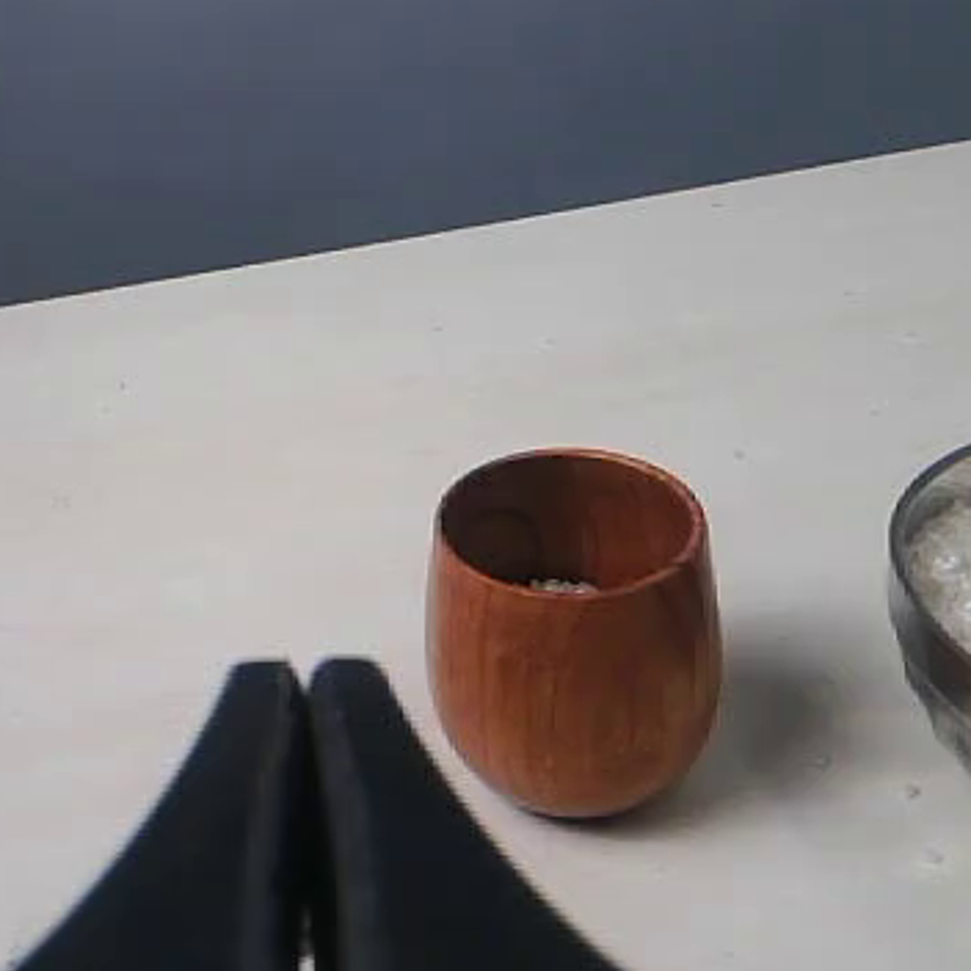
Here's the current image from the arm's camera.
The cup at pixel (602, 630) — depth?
31.6 cm
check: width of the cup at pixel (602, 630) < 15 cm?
yes
